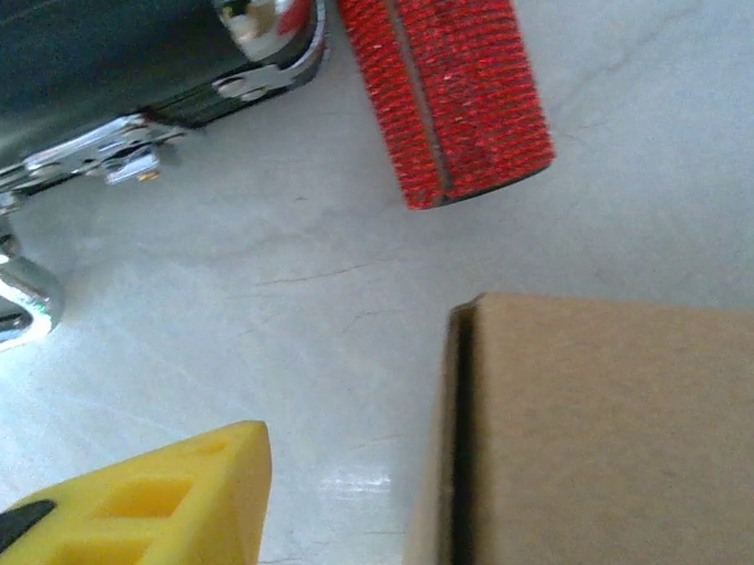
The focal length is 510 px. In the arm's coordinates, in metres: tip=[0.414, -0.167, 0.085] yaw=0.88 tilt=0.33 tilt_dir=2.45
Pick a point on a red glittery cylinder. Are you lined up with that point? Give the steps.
Red glittery cylinder: at (427, 14)
Spot straight below the gripper: (376, 348)
Error right in the image: about 0.012 m
Error up in the image: about 0.084 m
Image right, in the arm's axes = (cos(yaw), sin(yaw)) = (cos(0.88), sin(0.88)) = (0.637, 0.771)
Image up, in the arm's axes = (-sin(yaw), cos(yaw)) = (-0.771, 0.637)
Move = error right * image right + error up * image up = 0.012 * (0.637, 0.771) + 0.084 * (-0.771, 0.637) = (-0.057, 0.063) m
New position = tip + move = (0.414, -0.167) + (-0.057, 0.063) = (0.357, -0.104) m
Distance to move = sqrt((-0.057)^2 + 0.063^2) = 0.085 m
Lined up (within 0.02 m)? 0.085 >= 0.02, so no
